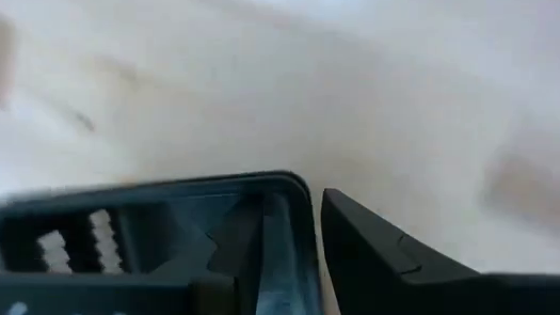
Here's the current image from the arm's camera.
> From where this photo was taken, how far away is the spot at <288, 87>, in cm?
14.5 cm.
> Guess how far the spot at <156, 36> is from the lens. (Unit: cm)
15.2 cm.
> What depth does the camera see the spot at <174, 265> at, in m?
0.062 m.
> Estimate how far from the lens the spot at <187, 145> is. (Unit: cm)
16.0 cm.
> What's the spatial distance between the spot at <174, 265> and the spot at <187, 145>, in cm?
10.4 cm.
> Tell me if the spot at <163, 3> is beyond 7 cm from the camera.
Yes.
